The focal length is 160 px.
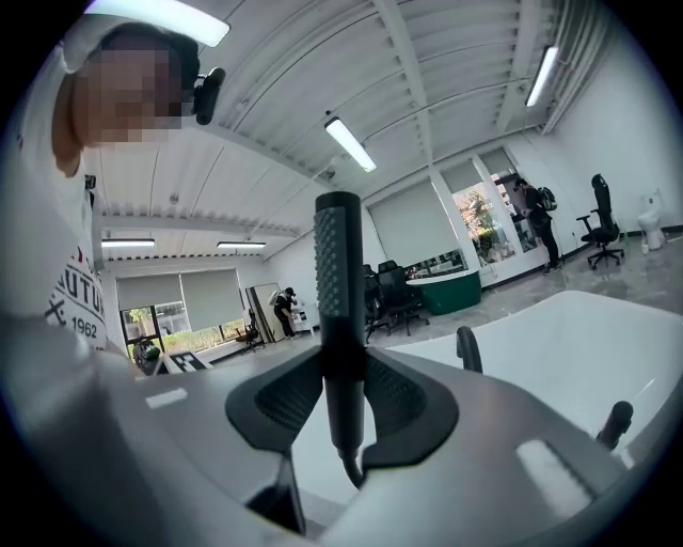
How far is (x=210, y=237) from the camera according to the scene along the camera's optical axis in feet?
9.548

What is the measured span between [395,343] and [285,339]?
3.365 meters

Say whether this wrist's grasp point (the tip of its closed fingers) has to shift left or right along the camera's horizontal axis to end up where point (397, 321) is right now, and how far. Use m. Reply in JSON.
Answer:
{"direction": "right", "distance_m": 0.906}

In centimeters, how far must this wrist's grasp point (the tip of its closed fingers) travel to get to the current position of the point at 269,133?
222.2

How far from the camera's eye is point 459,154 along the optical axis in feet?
7.808

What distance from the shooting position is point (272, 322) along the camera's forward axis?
14.354 ft

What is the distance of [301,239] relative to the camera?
439.7cm

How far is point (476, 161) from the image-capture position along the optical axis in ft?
7.456

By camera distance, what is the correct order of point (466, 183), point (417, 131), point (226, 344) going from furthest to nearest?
point (226, 344), point (466, 183), point (417, 131)

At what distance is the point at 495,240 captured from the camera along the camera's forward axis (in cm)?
235.0

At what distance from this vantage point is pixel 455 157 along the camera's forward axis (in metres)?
2.432

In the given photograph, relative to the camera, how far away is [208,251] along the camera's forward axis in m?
3.423

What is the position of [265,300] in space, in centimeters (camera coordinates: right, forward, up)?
(-246.9, 447.2, -93.4)

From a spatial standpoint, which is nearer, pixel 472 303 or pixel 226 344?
pixel 472 303

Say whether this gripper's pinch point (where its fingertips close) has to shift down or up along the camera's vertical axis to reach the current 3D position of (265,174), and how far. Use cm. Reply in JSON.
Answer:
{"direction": "up", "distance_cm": 143.6}

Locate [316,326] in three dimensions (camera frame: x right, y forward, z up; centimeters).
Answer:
(-86.7, 432.4, -159.4)

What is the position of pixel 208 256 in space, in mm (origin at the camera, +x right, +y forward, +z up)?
(-3905, 3685, 360)

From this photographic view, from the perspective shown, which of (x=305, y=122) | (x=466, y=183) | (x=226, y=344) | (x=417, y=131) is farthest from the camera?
(x=226, y=344)

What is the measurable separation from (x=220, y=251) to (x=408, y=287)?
4.722 metres

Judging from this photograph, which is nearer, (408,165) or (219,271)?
(408,165)

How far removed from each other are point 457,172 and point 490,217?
109.2cm

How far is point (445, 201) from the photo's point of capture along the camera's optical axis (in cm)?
269.4

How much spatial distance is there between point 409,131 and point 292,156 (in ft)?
5.865

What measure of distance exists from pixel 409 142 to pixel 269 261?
16.708 ft

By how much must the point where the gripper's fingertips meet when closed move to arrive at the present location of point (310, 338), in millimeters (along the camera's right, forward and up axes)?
(-897, 3559, -1608)

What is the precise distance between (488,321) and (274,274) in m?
5.437

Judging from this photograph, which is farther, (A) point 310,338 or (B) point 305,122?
(A) point 310,338
